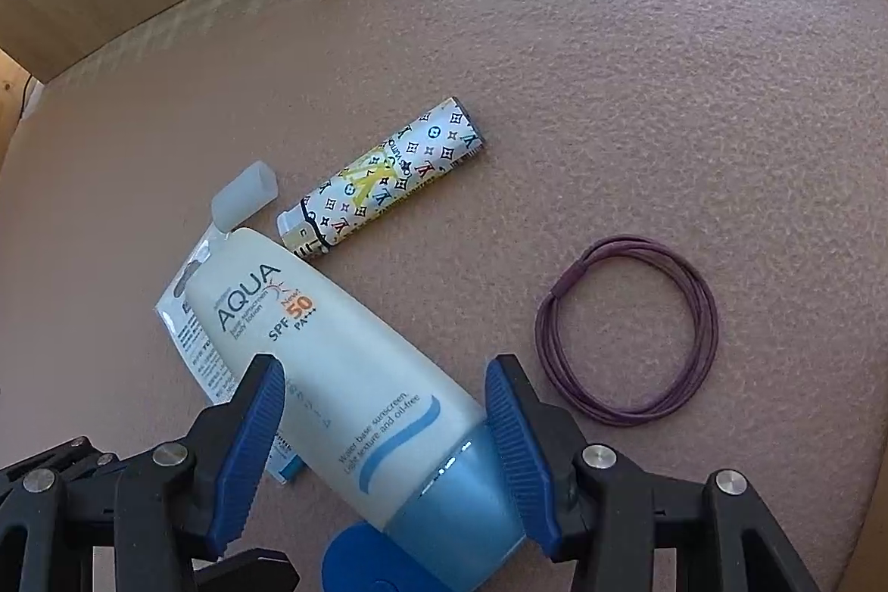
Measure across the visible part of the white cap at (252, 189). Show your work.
Real span ≈ 3.5 cm
Edge pixels: (211, 219), (275, 173)
Span in pixels = √((275 - 211)² + (219 - 173)²) = 79 px
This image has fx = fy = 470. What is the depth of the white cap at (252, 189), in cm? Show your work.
Depth = focal length · real span / span in pixels = 470 · 3.5 / 79 = 20.8 cm
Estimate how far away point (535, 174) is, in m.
0.142
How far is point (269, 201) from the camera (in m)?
0.192
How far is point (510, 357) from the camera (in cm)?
11.0
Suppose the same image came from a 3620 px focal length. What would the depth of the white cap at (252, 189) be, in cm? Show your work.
Depth = focal length · real span / span in pixels = 3620 · 3.5 / 79 = 160.4 cm
